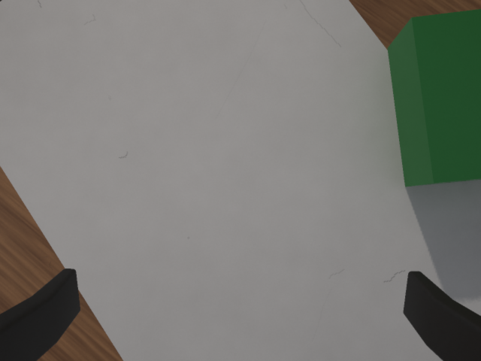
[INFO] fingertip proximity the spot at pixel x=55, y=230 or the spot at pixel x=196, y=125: the spot at pixel x=196, y=125
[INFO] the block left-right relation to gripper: right
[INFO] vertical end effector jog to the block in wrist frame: up 0.061 meters
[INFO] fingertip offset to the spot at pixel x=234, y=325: left 0.004 meters, down 0.065 meters, forward 0.073 meters
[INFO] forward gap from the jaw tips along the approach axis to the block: 0.071 meters
